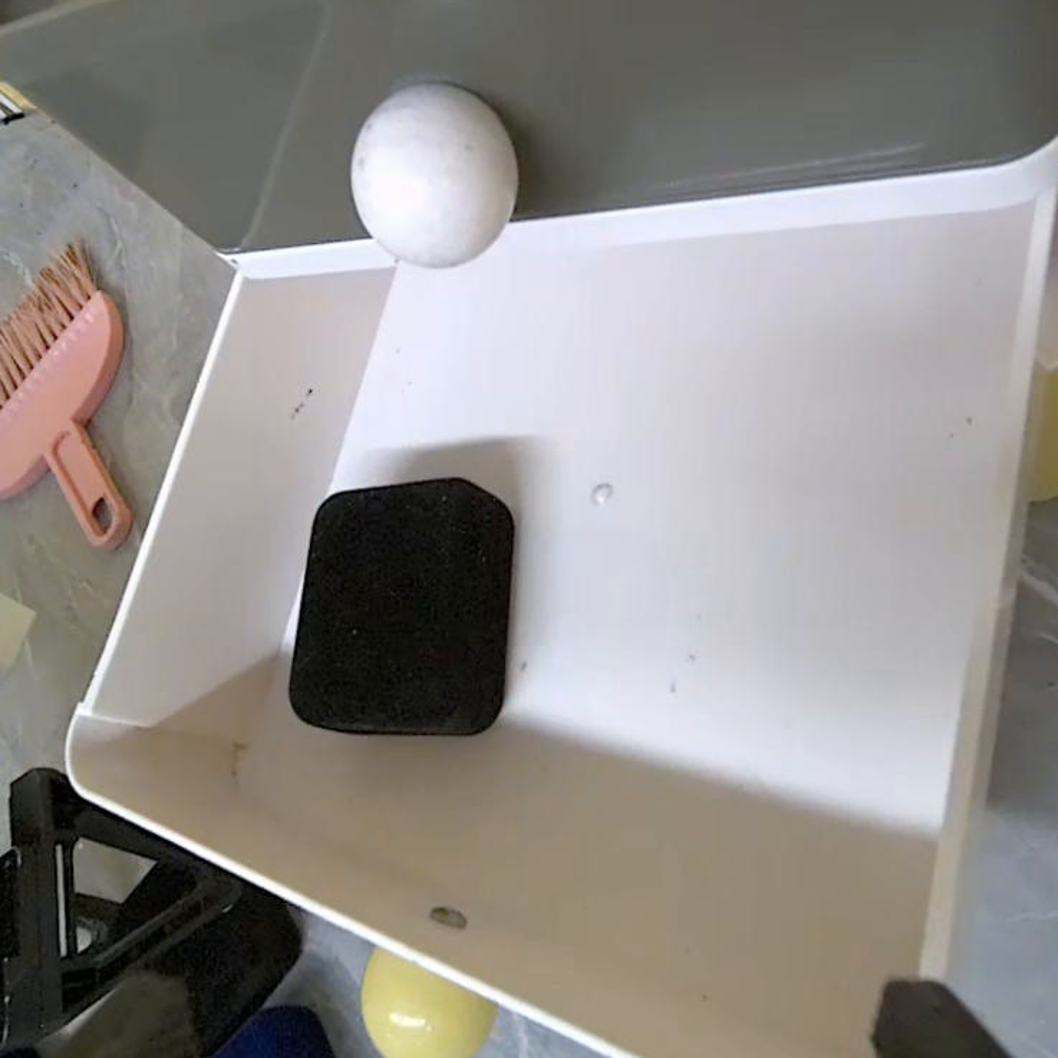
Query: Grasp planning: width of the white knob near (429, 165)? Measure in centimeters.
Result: approx. 2.8 cm
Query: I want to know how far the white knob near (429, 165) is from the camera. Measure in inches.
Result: approx. 6.2 in
